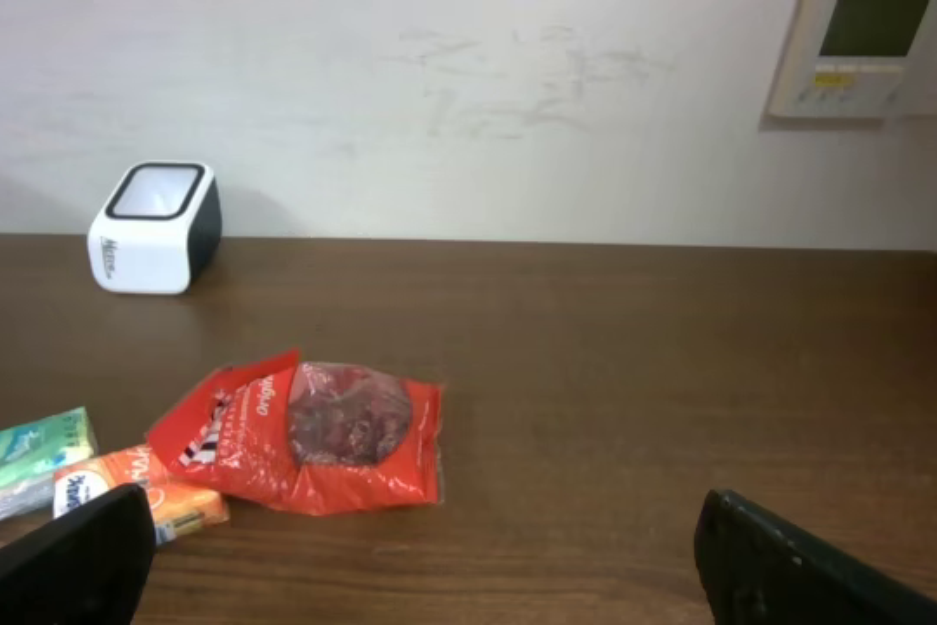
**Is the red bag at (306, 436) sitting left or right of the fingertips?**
left

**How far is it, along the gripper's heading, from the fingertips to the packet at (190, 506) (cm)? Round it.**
14

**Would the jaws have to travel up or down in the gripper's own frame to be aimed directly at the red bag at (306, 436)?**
down

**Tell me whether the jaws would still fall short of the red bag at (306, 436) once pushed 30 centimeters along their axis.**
No

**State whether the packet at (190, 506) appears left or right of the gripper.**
left

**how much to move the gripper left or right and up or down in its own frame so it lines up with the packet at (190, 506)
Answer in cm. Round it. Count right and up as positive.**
-12, -13

